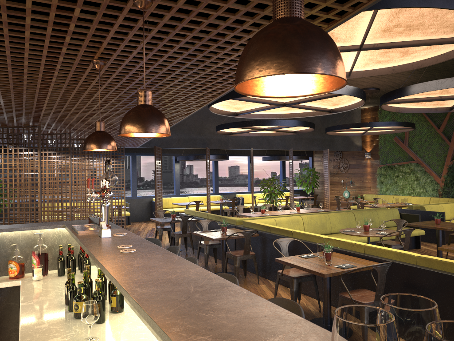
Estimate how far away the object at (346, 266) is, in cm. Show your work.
Edges: (334, 267), (355, 265)
Physical size ≈ 23.4 cm
Size in the image = √((355 − 334)² + (267 − 265)²) = 21 px
Focal length ≈ 390 px
Depth = focal length × physical size ÷ size in the image = 390 × 23.4 ÷ 21 = 434.6 cm
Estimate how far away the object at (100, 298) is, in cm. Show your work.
Edges: (97, 279), (101, 323)
Physical size ≈ 27.1 cm
Size in the image = √((101 − 97)² + (323 − 279)²) = 44 px
Depth = focal length × physical size ÷ size in the image = 390 × 27.1 ÷ 44 = 240.2 cm
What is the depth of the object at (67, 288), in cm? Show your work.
Edges: (70, 268), (65, 304)
Physical size ≈ 25.7 cm
Size in the image = √((70 − 65)² + (304 − 268)²) = 36 px
Depth = focal length × physical size ÷ size in the image = 390 × 25.7 ÷ 36 = 278.4 cm
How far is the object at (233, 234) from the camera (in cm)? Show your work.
Edges: (224, 235), (238, 234)
Physical size ≈ 25.2 cm
Size in the image = √((238 − 224)² + (235 − 234)²) = 14 px
Depth = focal length × physical size ÷ size in the image = 390 × 25.2 ÷ 14 = 702.0 cm
